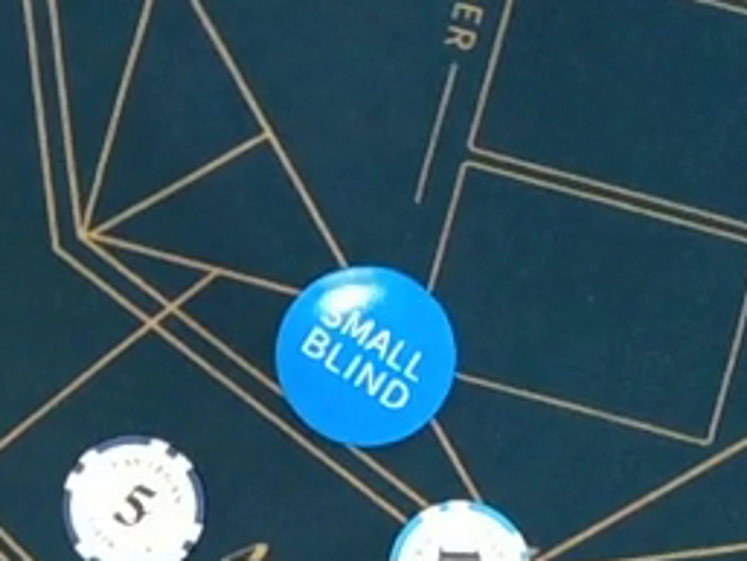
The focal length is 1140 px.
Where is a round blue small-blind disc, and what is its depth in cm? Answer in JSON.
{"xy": [367, 341], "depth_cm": 31.8}
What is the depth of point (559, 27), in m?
0.324
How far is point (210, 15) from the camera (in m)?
0.323
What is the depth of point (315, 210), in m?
0.323
